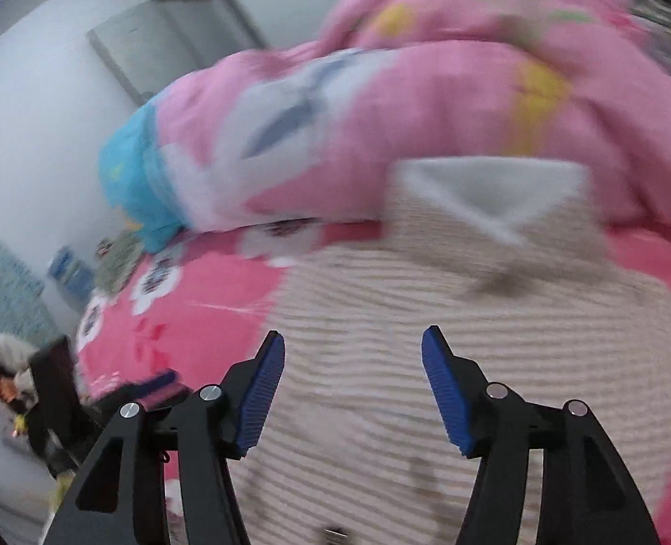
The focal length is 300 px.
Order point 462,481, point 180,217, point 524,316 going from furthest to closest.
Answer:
1. point 180,217
2. point 524,316
3. point 462,481

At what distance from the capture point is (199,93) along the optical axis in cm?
37.0

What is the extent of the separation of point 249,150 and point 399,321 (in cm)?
27.3

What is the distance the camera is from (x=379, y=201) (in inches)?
13.67

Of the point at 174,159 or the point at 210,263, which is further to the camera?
the point at 210,263

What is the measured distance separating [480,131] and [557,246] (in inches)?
5.22

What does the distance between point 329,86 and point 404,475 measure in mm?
408

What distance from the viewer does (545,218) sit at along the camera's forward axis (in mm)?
203

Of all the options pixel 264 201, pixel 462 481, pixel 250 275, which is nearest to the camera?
pixel 462 481

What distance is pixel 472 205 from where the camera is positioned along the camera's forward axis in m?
0.240

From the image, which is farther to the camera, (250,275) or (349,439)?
(250,275)

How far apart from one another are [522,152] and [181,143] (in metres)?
0.491

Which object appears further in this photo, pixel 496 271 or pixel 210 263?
pixel 210 263

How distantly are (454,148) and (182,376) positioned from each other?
0.493 metres

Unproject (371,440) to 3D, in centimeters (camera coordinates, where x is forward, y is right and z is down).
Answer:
(22.6, 3.0, 14.7)

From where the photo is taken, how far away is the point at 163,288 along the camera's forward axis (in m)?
0.635

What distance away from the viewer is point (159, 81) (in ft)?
5.997

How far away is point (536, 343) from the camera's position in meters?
0.208

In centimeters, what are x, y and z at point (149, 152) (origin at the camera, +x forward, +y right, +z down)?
(48.9, -39.3, -24.5)

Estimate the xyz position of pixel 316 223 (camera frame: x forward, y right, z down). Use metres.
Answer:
(0.480, -0.032, -0.081)

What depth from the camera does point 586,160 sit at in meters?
0.193

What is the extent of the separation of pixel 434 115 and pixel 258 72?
0.764 ft

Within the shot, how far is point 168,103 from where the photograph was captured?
1.422 ft
